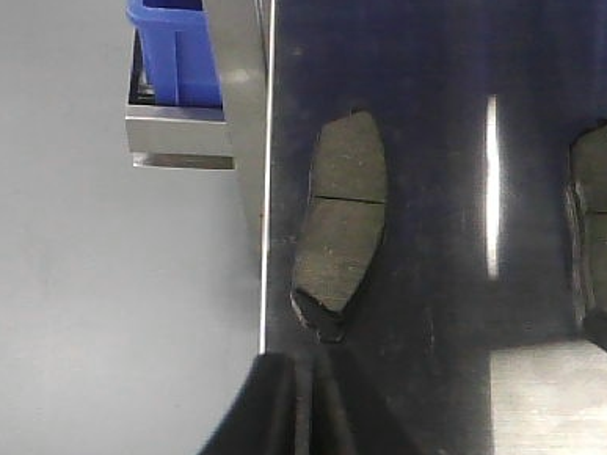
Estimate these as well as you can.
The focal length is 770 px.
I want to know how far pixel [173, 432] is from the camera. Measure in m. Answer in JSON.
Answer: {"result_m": 1.07}
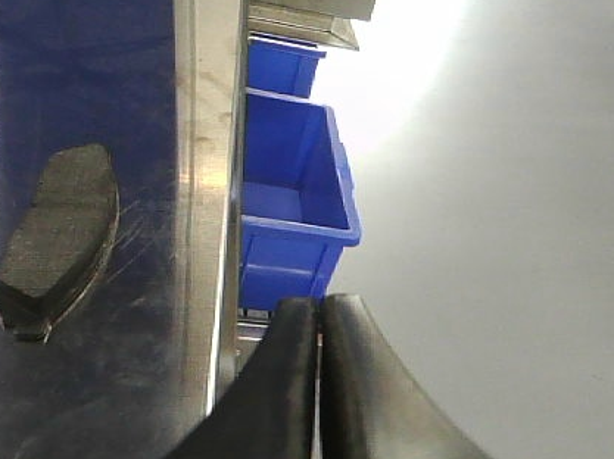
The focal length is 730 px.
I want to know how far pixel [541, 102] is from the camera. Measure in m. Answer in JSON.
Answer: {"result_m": 2.19}
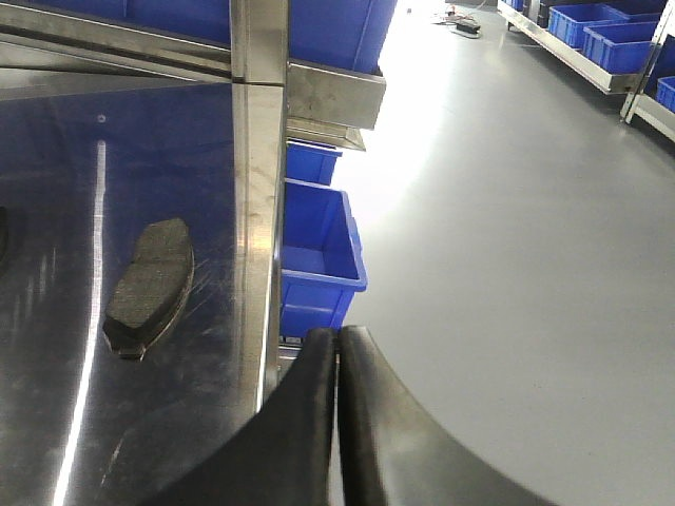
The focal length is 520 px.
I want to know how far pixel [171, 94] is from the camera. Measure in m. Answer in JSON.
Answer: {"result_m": 0.56}
